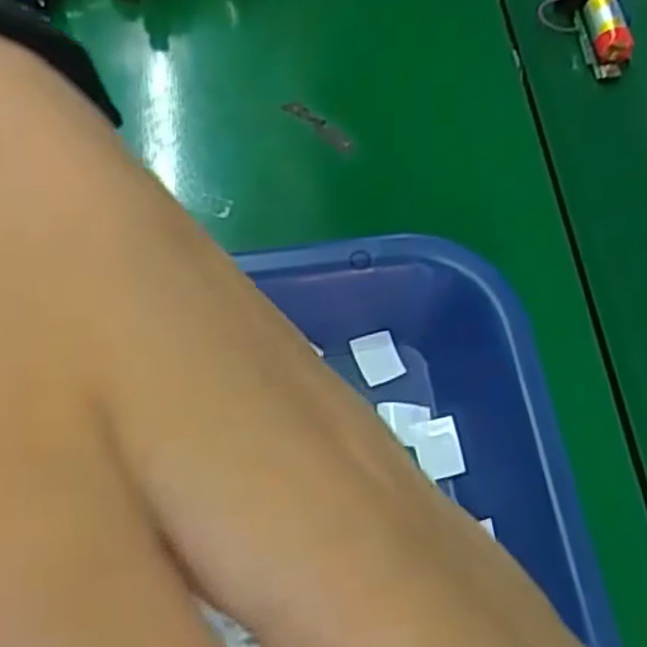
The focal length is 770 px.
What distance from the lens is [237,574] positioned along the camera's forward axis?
0.288 feet

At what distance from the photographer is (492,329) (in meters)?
0.281

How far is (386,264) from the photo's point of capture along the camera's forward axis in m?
0.272

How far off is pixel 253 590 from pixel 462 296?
0.656ft

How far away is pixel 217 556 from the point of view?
0.289ft

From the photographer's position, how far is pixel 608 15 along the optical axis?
0.344 m

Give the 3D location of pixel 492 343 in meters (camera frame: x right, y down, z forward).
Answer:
(0.063, 0.007, 0.285)

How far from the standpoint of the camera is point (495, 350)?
0.939 ft

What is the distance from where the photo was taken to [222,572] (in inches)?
3.48

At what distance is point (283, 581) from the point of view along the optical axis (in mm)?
87

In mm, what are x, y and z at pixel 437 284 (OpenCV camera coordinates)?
(41, -14, 274)

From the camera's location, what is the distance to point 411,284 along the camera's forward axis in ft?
0.905

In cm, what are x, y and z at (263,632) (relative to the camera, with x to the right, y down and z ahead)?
(-0.7, 3.5, 8.9)
